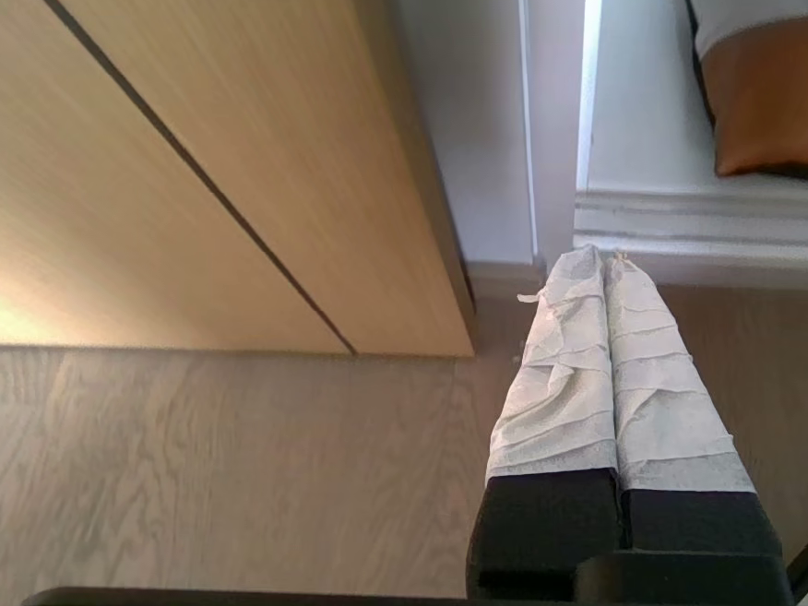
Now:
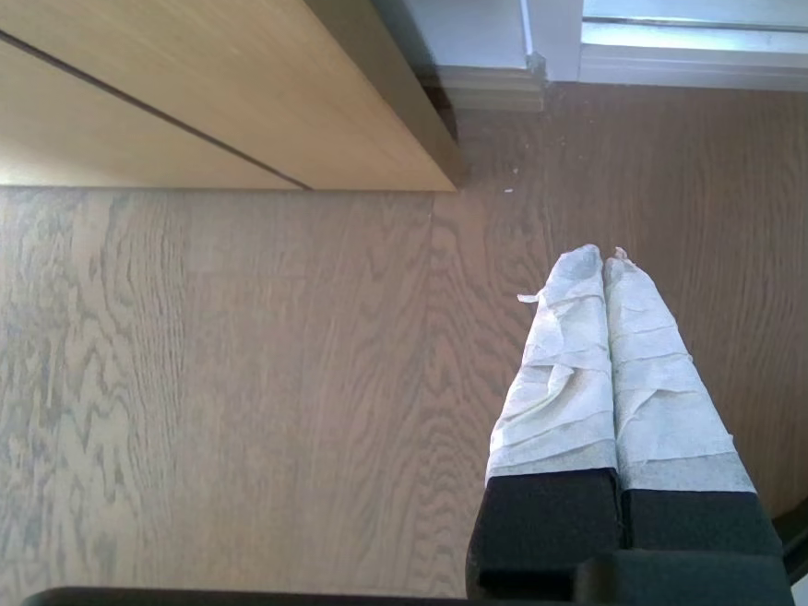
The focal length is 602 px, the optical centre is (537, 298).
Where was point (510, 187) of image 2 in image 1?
[517, 356]
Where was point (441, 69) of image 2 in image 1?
[469, 264]
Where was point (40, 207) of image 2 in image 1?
[130, 366]
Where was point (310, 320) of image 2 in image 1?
[340, 463]
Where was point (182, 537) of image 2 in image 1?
out of view
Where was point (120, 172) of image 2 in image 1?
[212, 331]
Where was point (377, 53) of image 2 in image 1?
[439, 226]
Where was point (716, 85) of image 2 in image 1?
[677, 282]
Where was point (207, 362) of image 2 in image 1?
[242, 500]
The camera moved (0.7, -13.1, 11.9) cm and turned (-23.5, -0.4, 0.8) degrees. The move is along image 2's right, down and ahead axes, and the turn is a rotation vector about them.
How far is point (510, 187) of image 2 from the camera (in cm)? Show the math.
Match in image 1: (517, 356)
Lens distortion: small
With the camera's turn undone = (517, 356) rotated by (23.5, 0.4, -0.8) degrees = (519, 103)
Shift in y = 103 - 187 = -84 px
Pixels from centre = 103 - 298 = -195 px
Depth = (focal length * move down - pixels from centre * move ahead) / shift = (602 * (-13.1) - (-195) * 11.9) / (-84) = (-7886.2 - (-2320.5)) / (-84) = -5565.7 / (-84) = 66.3 cm
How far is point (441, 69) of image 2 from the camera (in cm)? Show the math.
Match in image 1: (469, 264)
Lens distortion: small
With the camera's turn undone = (469, 264) rotated by (23.5, 0.4, -0.8) degrees = (463, -4)
Shift in y = -4 - 69 = -73 px
Pixels from centre = -4 - 298 = -302 px
Depth = (focal length * move down - pixels from centre * move ahead) / shift = (602 * (-13.1) - (-302) * 11.9) / (-73) = (-7886.2 - (-3593.8)) / (-73) = -4292.4 / (-73) = 58.8 cm
